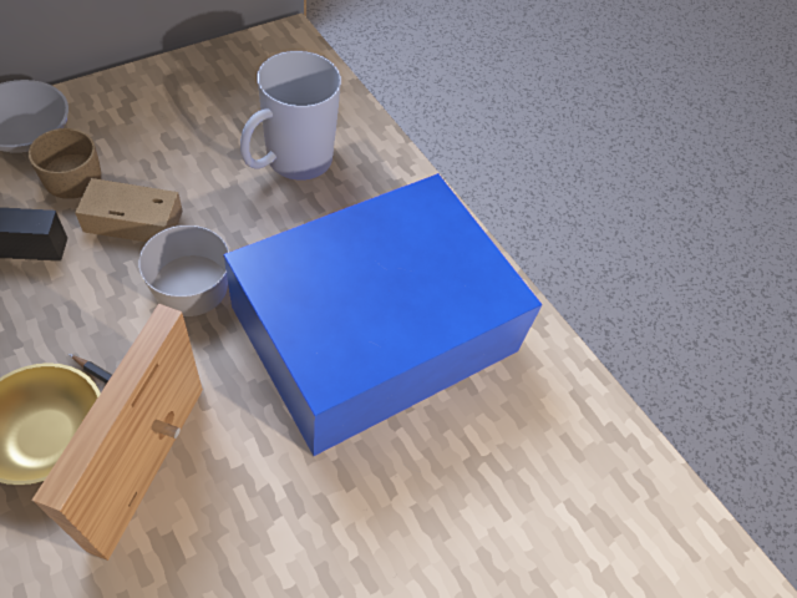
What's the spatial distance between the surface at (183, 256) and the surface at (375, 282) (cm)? 23.1 cm
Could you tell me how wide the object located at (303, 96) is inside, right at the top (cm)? 8.6 cm
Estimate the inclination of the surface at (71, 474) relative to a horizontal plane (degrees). 1°
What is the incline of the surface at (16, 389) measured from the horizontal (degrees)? 54°
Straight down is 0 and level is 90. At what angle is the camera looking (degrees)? 34°
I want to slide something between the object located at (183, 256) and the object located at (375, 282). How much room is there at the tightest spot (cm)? 0.7 cm
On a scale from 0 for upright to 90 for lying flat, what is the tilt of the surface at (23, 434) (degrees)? 90°
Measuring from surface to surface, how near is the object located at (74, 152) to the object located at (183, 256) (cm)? 12.6 cm
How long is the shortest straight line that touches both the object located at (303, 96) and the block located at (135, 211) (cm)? 7.8 cm
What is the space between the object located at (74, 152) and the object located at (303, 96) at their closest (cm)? 15.8 cm
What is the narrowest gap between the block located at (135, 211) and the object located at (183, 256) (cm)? 1.6 cm
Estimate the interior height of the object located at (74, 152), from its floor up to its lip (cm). 3.6 cm
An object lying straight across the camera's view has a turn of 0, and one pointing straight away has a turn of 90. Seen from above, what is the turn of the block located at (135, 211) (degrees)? 6°
